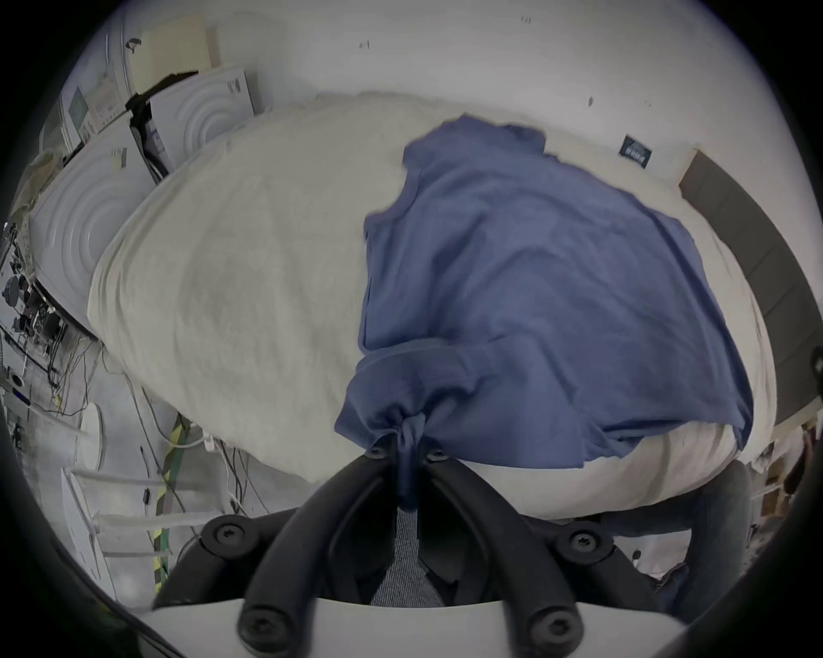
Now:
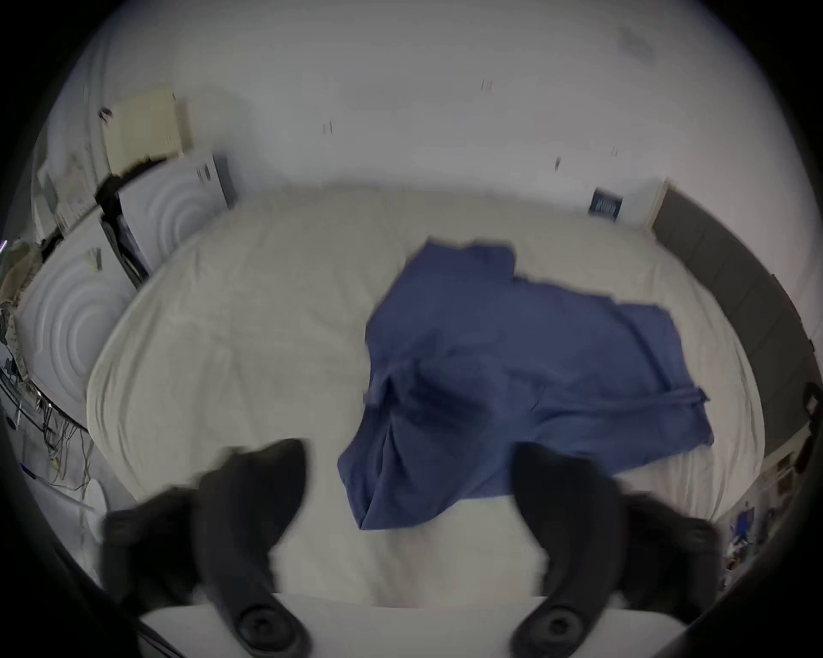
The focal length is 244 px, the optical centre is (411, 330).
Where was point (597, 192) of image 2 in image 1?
[627, 137]
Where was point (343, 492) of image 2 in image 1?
[365, 254]
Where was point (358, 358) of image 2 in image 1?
[395, 167]
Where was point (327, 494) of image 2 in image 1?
[344, 257]
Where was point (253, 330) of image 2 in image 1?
[287, 160]
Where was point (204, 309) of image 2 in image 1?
[234, 162]
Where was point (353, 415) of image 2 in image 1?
[387, 197]
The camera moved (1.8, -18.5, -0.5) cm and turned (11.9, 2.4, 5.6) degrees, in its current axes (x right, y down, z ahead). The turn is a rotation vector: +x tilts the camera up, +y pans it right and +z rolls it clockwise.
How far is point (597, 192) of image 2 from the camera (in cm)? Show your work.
In image 1: (627, 137)
Lens distortion: too large to triangulate
Depth ≈ 78.8 cm
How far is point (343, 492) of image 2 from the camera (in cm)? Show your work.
In image 1: (365, 254)
Lens distortion: too large to triangulate
Depth ≈ 21.0 cm
